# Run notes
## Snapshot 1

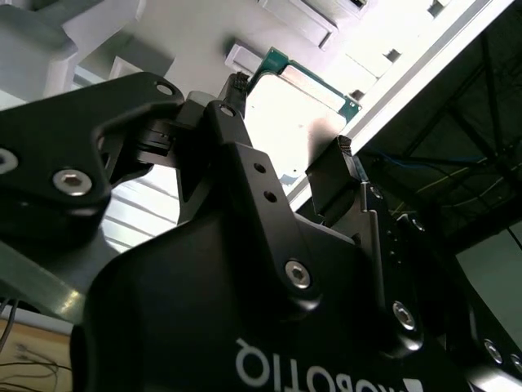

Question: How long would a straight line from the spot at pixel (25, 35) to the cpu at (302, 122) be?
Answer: 0.112 m

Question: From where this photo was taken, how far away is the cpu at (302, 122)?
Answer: 0.150 m

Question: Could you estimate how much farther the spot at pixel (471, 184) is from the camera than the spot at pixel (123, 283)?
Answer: 1.344 m

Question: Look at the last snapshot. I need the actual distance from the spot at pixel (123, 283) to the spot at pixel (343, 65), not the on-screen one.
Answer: 0.254 m

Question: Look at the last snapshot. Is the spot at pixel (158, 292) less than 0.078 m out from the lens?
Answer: yes

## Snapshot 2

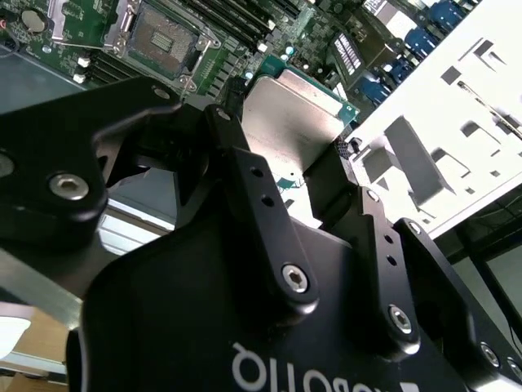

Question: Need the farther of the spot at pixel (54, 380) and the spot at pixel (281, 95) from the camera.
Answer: the spot at pixel (54, 380)

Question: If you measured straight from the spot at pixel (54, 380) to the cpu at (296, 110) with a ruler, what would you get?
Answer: 1.731 m

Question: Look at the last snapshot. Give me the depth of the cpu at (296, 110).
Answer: 0.147 m

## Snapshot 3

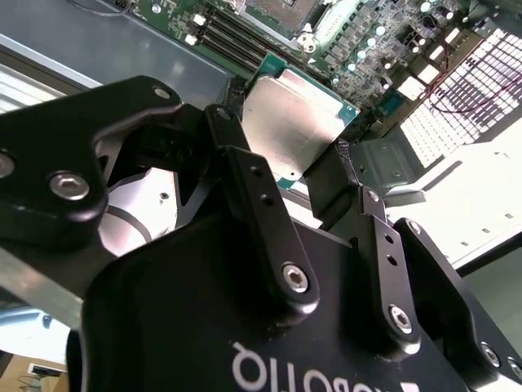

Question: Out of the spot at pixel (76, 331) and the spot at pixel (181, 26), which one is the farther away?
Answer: the spot at pixel (181, 26)

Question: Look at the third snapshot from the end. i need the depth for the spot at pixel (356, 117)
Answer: 0.291 m

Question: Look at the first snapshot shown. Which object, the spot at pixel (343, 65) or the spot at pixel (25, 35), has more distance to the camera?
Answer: the spot at pixel (343, 65)

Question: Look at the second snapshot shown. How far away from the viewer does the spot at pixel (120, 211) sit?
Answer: 0.270 m

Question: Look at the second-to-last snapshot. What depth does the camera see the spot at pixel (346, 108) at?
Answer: 0.151 m

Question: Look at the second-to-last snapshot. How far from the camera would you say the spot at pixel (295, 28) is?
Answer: 0.317 m

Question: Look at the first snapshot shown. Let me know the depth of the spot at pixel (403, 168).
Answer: 1.333 m

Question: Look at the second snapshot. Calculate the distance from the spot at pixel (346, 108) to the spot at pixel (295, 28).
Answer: 0.208 m

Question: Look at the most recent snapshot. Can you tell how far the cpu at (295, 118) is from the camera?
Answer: 0.148 m

